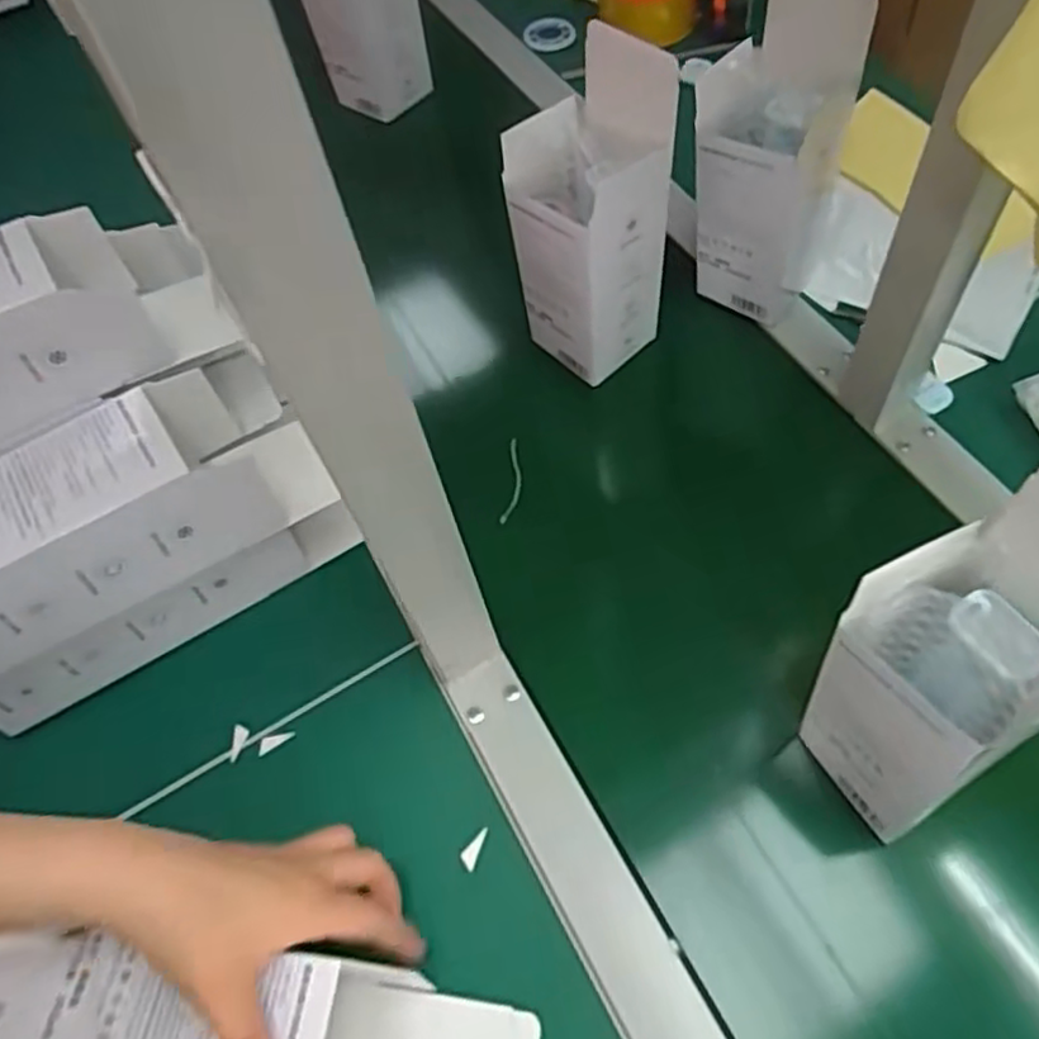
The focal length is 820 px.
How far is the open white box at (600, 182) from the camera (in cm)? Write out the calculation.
Edge pixels: (600, 21), (569, 371)
Physical span ≈ 24.1 cm
Span in the image = √((600 − 569)² + (371 − 21)²) = 351 px
Distance from the camera = focal length × physical span ÷ span in the image = 820 × 24.1 ÷ 351 = 56.3 cm
